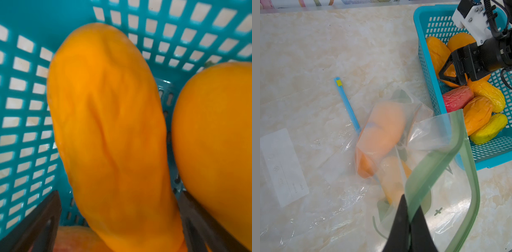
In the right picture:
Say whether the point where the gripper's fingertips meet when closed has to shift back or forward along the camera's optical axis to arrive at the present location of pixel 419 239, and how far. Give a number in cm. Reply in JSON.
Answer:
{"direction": "back", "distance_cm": 3.4}

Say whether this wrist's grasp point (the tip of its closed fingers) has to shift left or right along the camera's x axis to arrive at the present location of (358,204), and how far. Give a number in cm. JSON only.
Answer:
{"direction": "left", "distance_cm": 7.1}

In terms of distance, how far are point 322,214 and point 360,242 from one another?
0.301 feet

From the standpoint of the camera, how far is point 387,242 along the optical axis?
6.2cm

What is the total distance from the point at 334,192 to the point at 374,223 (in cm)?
10.2

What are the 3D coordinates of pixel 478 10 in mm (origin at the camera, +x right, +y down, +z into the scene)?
(163, -191, 221)

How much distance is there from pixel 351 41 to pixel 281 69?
171mm

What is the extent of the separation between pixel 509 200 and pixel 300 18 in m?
0.697

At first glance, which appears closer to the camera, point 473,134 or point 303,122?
point 473,134

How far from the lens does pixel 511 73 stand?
0.311 metres

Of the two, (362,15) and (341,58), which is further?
(362,15)

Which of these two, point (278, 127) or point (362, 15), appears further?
point (362, 15)

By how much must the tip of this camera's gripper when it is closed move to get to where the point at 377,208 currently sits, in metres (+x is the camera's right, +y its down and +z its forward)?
(-0.031, 0.116, 0.216)

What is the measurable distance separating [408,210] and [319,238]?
12.01 inches

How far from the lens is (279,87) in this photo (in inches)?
14.05

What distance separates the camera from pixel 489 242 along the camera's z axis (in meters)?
0.305

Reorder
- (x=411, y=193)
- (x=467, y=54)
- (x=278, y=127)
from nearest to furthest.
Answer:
(x=411, y=193) → (x=467, y=54) → (x=278, y=127)

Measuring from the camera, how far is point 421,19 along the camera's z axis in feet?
1.017

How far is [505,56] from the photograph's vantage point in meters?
0.198

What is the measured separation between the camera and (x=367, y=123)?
315 millimetres

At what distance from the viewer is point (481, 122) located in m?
0.296

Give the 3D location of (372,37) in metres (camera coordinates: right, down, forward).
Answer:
(-0.035, -0.228, 0.395)

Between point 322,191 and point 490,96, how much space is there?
438 millimetres

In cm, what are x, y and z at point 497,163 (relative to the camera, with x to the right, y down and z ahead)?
(21.3, 6.8, 23.9)

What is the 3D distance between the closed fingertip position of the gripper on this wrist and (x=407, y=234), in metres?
0.030

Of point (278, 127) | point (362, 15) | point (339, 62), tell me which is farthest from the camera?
point (362, 15)

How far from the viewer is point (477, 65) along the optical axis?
242 millimetres
